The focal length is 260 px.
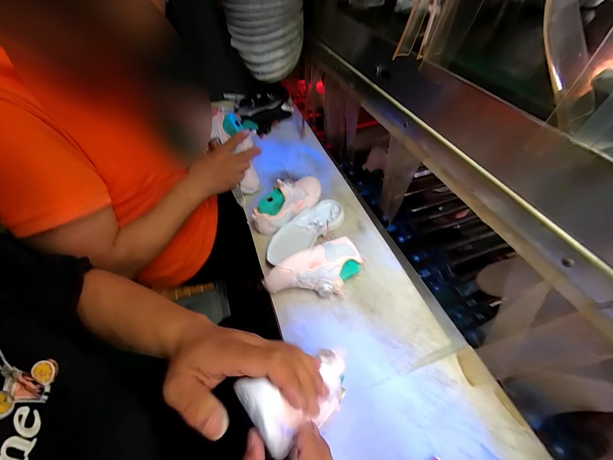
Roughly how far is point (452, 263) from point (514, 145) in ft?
0.882

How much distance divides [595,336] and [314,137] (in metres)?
0.765

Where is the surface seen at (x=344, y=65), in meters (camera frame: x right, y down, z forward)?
(0.089, -0.390, 0.618)

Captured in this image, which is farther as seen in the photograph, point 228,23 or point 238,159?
point 228,23

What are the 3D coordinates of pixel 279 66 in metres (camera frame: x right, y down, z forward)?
(-0.082, -0.487, 0.778)

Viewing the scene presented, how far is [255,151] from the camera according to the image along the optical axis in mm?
598

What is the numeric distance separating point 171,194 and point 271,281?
0.255 metres

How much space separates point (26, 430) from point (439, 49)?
66.3cm

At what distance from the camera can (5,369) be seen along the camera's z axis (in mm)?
211

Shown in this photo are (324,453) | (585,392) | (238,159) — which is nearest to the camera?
(324,453)

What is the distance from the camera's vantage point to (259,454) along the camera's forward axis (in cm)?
22.9

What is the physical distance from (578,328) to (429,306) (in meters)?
0.219

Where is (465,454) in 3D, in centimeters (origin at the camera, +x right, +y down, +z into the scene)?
(21.0, 29.7, 34.4)

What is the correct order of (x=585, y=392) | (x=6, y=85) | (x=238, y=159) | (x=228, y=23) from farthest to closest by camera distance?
1. (x=228, y=23)
2. (x=238, y=159)
3. (x=6, y=85)
4. (x=585, y=392)

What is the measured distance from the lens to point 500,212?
0.342 metres

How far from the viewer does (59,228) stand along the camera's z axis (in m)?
0.412

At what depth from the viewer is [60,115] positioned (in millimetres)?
434

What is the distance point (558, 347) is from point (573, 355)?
1.3cm

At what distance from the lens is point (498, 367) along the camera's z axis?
376 millimetres

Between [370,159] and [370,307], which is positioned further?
[370,159]

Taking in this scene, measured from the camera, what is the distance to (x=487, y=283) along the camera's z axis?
1.786 feet

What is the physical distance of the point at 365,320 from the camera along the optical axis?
1.508 feet

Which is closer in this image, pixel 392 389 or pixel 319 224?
pixel 392 389
